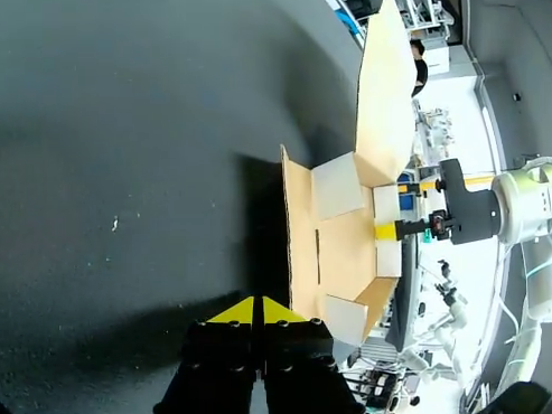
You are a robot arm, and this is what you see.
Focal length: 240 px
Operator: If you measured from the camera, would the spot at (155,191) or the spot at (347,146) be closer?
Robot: the spot at (155,191)
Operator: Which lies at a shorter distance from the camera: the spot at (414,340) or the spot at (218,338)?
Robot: the spot at (218,338)
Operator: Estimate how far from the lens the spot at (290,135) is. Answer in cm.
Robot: roughly 16.7 cm
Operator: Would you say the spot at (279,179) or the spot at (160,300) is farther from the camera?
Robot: the spot at (279,179)
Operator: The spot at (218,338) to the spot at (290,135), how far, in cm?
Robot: roughly 14.0 cm
